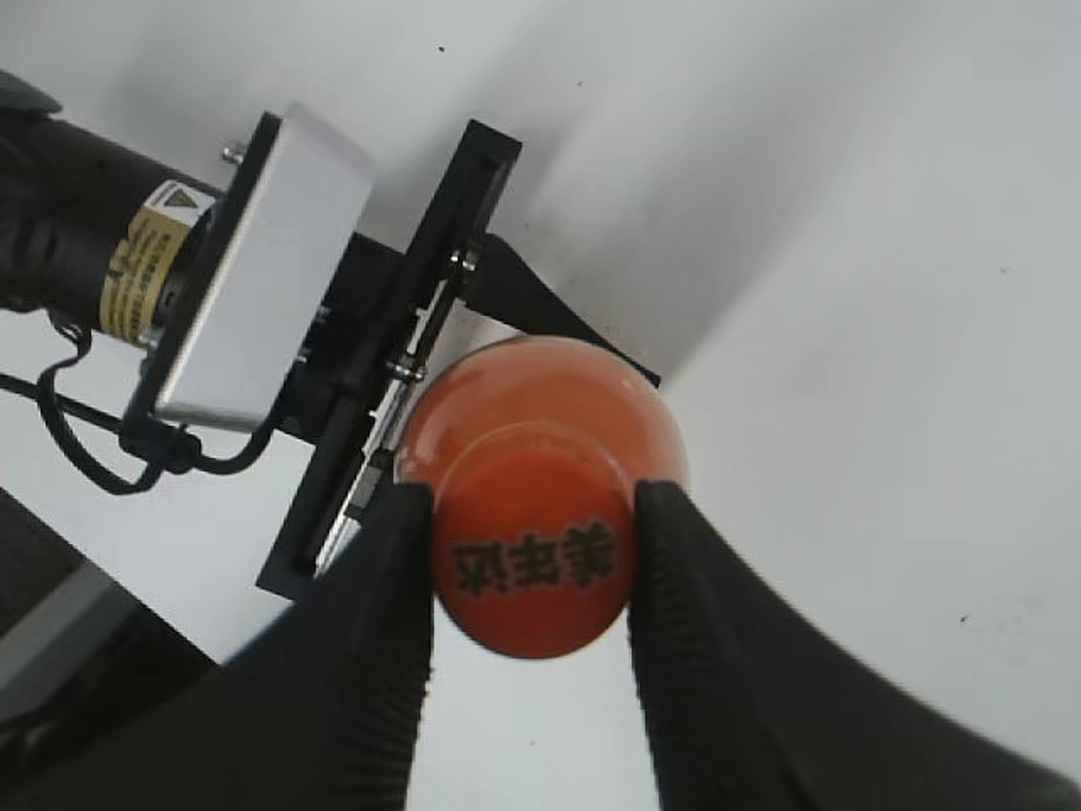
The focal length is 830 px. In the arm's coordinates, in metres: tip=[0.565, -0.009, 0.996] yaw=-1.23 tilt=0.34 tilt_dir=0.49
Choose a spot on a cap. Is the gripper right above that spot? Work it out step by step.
Cap: pixel (532, 566)
Spot straight below the gripper: (536, 547)
Error right in the picture ≈ 0.000 m
Error up in the picture ≈ 0.000 m
Picture right, in the arm's axes = (cos(yaw), sin(yaw)) = (cos(-1.23), sin(-1.23)) = (0.334, -0.942)
Picture up, in the arm's axes = (-sin(yaw), cos(yaw)) = (0.942, 0.334)
Move = error right × picture right + error up × picture up = 0.000 × (0.334, -0.942) + 0.000 × (0.942, 0.334) = (0.000, 0.000) m
New position = tip + move = (0.565, -0.009) + (0.000, 0.000) = (0.565, -0.009) m
Length of the move = √(0.000² + 0.000²) = 0.000 m
Lined up (within 0.02 m)? 0.000 < 0.02, so yes
